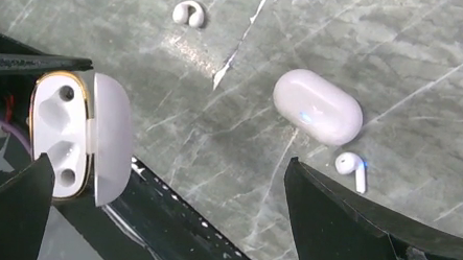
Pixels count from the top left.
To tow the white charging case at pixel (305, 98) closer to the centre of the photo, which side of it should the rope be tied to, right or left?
left
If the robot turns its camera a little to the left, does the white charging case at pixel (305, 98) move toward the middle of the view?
no
